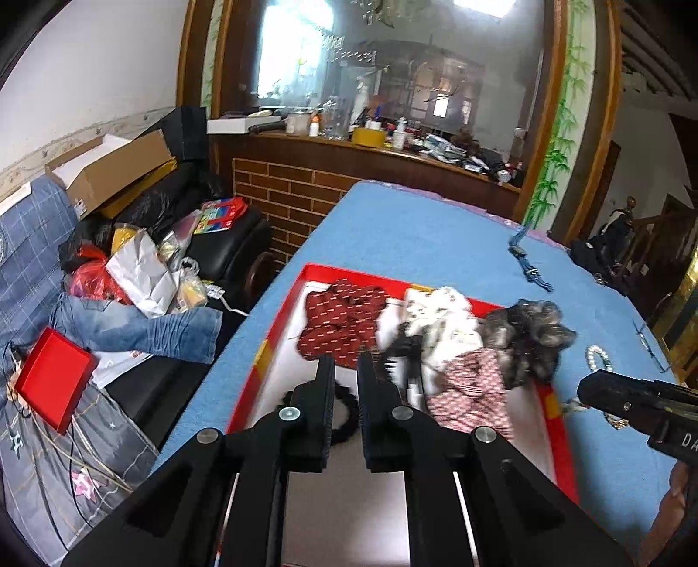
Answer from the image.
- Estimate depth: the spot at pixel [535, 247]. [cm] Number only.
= 55.7
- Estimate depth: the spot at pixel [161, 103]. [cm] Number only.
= 88.5
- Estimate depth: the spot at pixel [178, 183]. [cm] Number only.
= 73.7
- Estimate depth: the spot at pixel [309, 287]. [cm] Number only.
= 28.4
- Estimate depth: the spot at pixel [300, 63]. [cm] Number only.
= 80.6
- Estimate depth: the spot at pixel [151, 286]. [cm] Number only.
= 56.2
